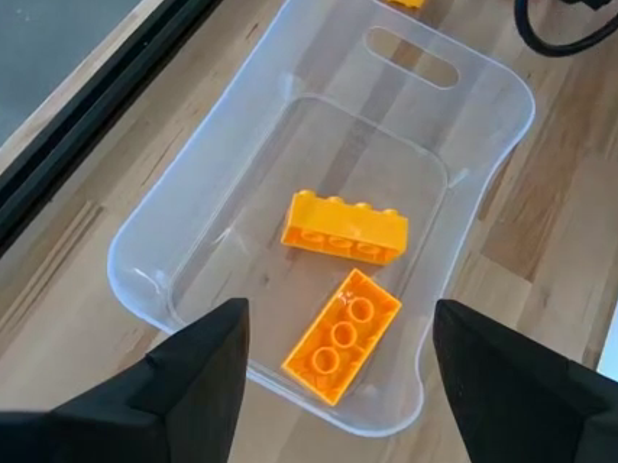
From this vantage point, how far off is the point at (157, 272)?
Options: 0.14m | 0.26m
0.26m
Give me the range from the camera to the point at (482, 135).
Options: 0.29m | 0.46m
0.29m
What is the distance between the camera and the point at (463, 60)?
Options: 0.25m | 0.05m | 0.54m | 0.12m
0.25m
Need the farther of the point at (504, 187) and the point at (504, 141) from the camera.
Options: the point at (504, 187) | the point at (504, 141)
the point at (504, 187)
depth of the point at (489, 28) relative to the point at (120, 384), how much more
Options: 0.20m | 0.30m | 0.14m | 0.09m
0.30m
I need the actual distance from the point at (120, 384) to the point at (157, 272), not the on-screen one.
Options: 0.21m | 0.10m | 0.44m
0.21m
